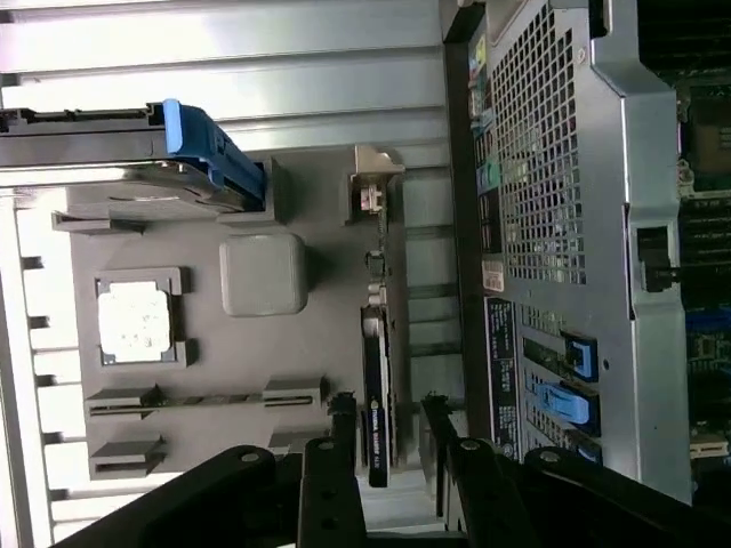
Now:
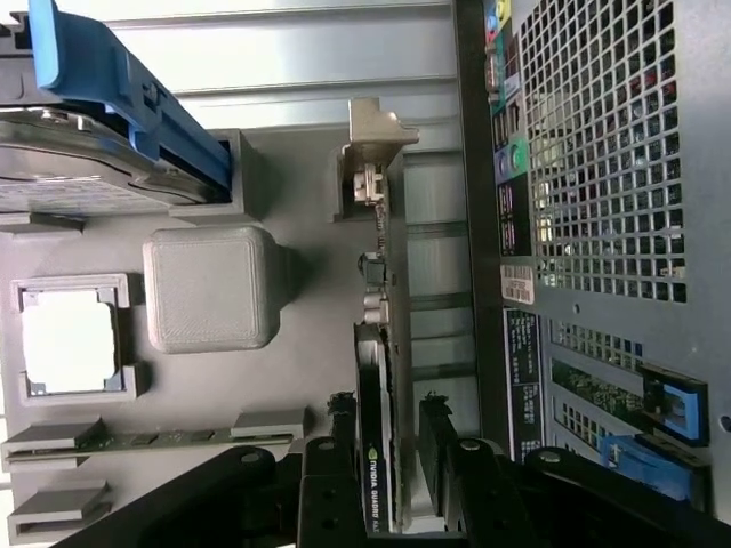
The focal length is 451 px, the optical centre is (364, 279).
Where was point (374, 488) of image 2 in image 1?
[375, 431]
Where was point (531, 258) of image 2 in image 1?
[501, 255]
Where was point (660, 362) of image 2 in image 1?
[575, 328]
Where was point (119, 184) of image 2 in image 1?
[189, 201]
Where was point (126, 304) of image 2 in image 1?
[178, 292]
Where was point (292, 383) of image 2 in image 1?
[311, 357]
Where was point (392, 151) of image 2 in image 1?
[388, 176]
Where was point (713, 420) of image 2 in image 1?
[599, 363]
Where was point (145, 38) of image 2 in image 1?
[192, 76]
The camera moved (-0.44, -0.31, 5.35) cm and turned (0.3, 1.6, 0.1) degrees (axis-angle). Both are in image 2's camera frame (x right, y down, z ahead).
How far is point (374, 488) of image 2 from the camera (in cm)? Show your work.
Match in image 1: (375, 431)
Lens distortion: small
With the camera's turn undone = (375, 431) rotated by (-0.3, -1.6, -0.1) degrees = (363, 434)
Parallax in y = 434 - 488 = -54 px
Pixels from centre = 434 - 279 = 155 px
Depth = (focal length * move down - pixels from centre * move ahead) / parallax = (451 * (-0.31) - 155 * 5.35) / (-54) = (-139.81 - 829.25) / (-54) = -969.06 / (-54) = 17.9 cm
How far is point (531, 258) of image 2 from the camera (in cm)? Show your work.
Match in image 1: (501, 255)
Lens distortion: small
With the camera's turn undone = (501, 255) rotated by (-0.3, -1.6, -0.1) degrees = (487, 257)
Parallax in x = 487 - 531 = -44 px
Pixels from centre = 487 - 364 = 123 px
Depth = (focal length * move right - pixels from centre * move ahead) / parallax = (451 * (-0.44) - 123 * 5.35) / (-44) = (-198.44 - 658.05) / (-44) = -856.49 / (-44) = 19.5 cm
